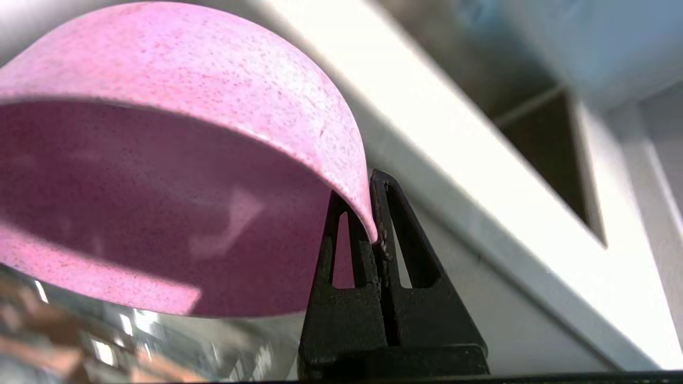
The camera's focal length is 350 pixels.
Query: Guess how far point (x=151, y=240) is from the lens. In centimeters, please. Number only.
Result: 17.1
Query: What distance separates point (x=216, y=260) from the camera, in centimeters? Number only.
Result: 18.3
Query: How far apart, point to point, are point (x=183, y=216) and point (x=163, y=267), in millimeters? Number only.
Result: 27
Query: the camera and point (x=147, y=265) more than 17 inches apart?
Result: no
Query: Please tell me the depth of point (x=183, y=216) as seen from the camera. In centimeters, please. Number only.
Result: 17.7
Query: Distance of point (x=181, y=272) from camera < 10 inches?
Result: yes
